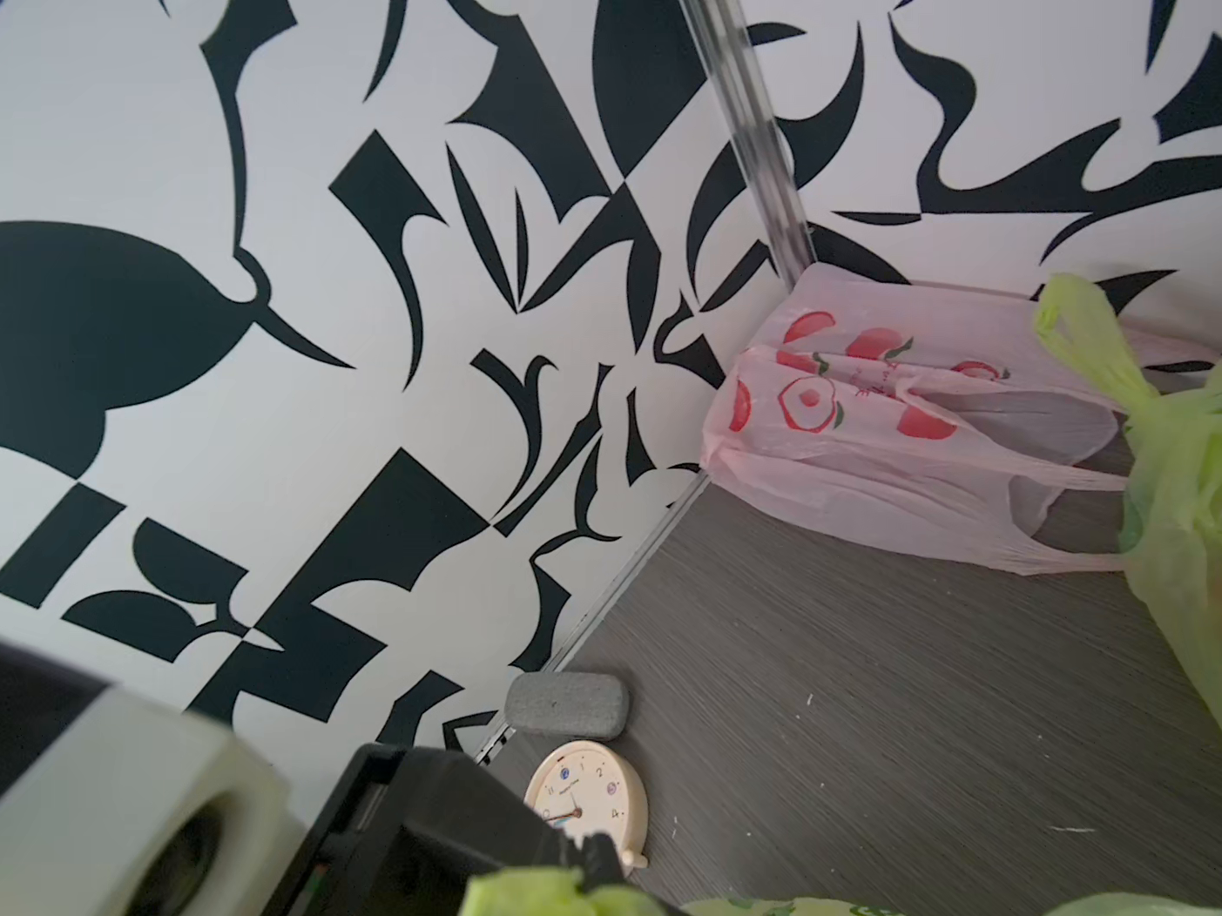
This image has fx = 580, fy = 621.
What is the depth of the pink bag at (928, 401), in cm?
53.2
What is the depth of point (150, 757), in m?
0.07
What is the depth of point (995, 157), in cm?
48.0
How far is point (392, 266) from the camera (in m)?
0.48
